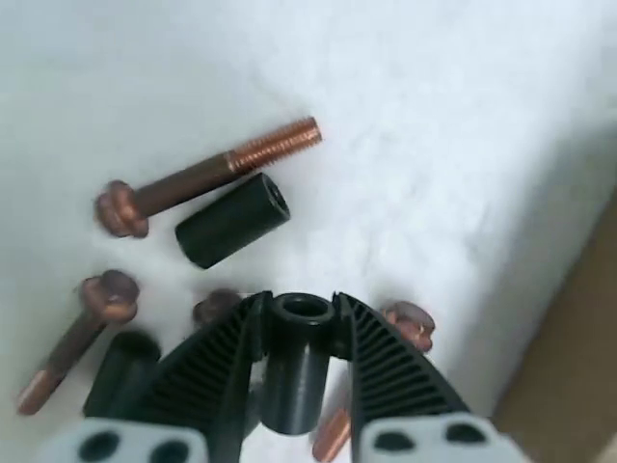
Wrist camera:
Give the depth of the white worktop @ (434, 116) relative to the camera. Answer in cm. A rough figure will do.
14 centimetres.
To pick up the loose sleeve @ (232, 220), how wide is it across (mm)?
17 millimetres.
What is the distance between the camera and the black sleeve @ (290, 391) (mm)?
122 millimetres.
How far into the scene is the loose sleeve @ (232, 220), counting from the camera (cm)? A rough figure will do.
13 centimetres.
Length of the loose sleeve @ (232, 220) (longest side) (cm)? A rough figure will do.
4 centimetres.
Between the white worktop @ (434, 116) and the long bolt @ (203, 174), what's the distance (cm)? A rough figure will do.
7 centimetres.
